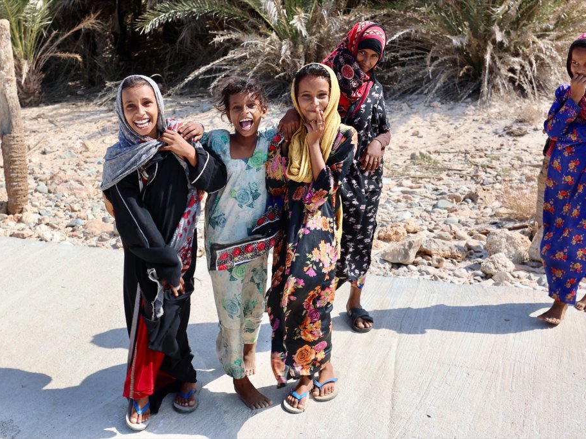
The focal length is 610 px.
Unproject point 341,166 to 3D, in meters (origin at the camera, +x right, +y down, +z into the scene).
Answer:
(0.20, -0.22, 2.55)

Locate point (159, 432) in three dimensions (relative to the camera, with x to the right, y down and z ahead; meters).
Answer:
(-0.57, 0.91, 2.62)

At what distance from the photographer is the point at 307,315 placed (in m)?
2.57

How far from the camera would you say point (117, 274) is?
4250mm

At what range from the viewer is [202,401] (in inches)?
111

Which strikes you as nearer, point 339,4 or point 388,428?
point 388,428

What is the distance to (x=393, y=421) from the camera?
8.72 feet

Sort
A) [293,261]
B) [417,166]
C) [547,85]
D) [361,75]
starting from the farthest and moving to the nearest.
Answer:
[547,85]
[417,166]
[361,75]
[293,261]

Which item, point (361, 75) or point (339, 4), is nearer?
point (361, 75)

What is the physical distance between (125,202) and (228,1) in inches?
273

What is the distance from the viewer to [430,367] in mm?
3025

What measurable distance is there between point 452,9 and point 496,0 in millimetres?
525

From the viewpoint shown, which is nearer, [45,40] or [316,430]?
[316,430]

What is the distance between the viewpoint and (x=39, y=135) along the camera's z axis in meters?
8.12

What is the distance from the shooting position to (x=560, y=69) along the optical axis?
740cm

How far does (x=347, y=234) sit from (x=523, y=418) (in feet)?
3.91

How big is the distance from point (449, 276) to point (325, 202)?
6.68ft

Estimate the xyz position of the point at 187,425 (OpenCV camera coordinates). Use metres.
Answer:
(-0.46, 0.89, 2.67)

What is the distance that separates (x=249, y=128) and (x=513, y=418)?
1679 millimetres

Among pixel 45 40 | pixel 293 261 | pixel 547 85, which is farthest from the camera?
pixel 45 40

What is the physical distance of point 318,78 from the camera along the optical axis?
238 cm

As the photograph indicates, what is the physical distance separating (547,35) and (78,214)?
5.94 metres

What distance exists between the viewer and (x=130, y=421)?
2635 millimetres
